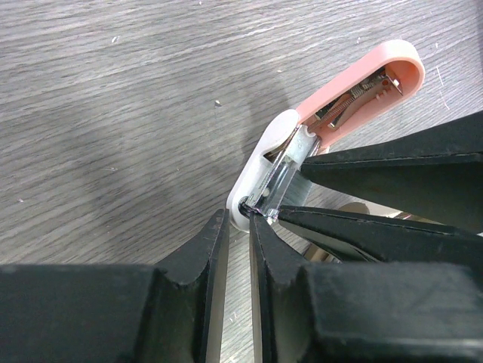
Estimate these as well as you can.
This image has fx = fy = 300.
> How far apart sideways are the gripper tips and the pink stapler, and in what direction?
6.2 centimetres to the right
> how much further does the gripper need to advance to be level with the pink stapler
about 3.0 centimetres
